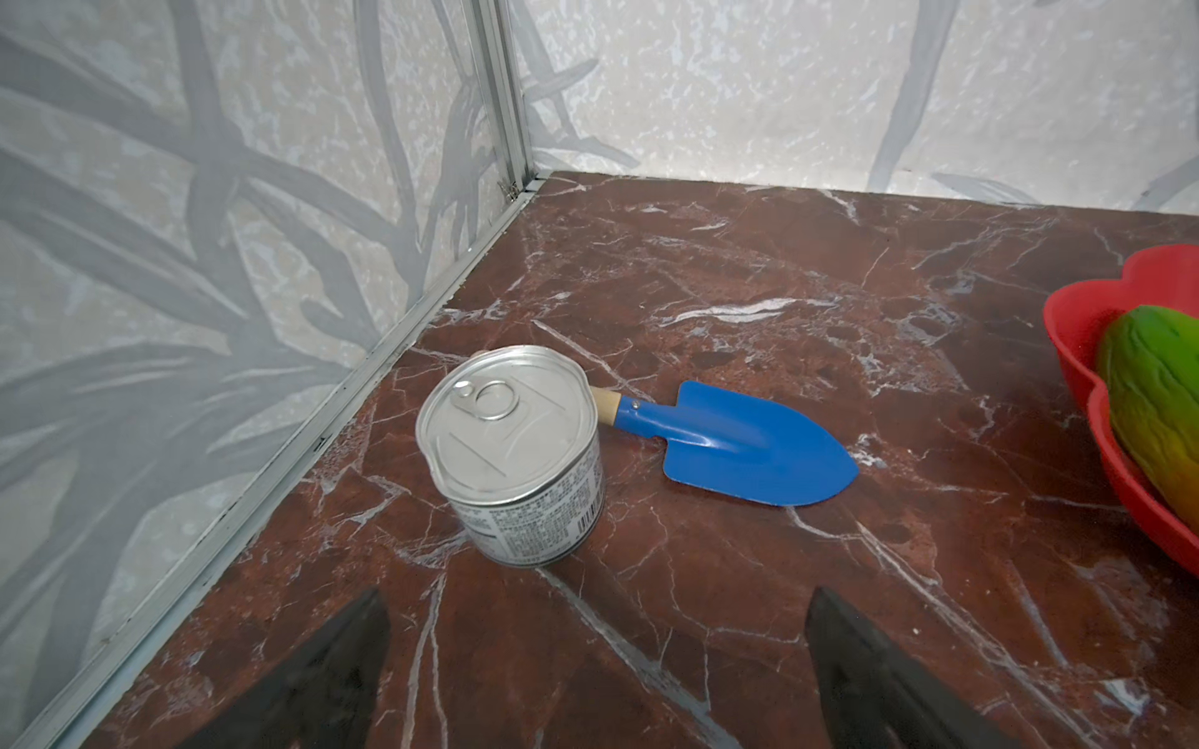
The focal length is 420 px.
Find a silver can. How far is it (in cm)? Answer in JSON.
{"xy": [513, 454], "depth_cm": 16.6}
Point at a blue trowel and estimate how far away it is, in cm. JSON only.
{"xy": [747, 447], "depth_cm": 22.0}
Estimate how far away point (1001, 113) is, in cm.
35.5
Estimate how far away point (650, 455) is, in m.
0.229
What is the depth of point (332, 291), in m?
0.332
